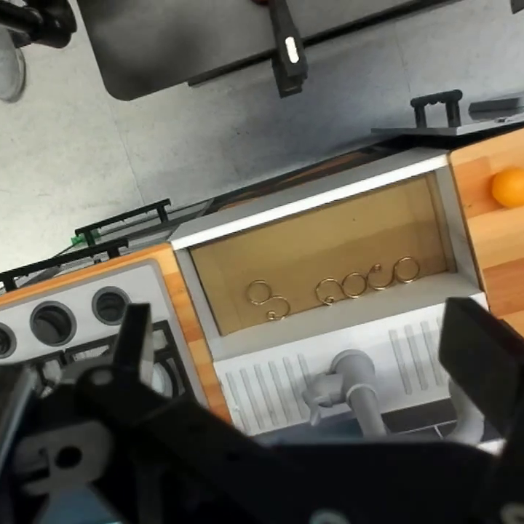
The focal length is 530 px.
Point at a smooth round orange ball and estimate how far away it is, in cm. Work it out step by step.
Location: (514, 188)
Edge pixels: (512, 167), (517, 207)
Span in pixels = sqrt((517 - 512)^2 + (207 - 167)^2) = 40 px
True span ≈ 4.5 cm
Depth = focal length * true span / span in pixels = 530 * 4.5 / 40 = 59.6 cm
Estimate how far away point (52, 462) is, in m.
0.111
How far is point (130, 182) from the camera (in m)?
1.232
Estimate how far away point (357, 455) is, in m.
0.092
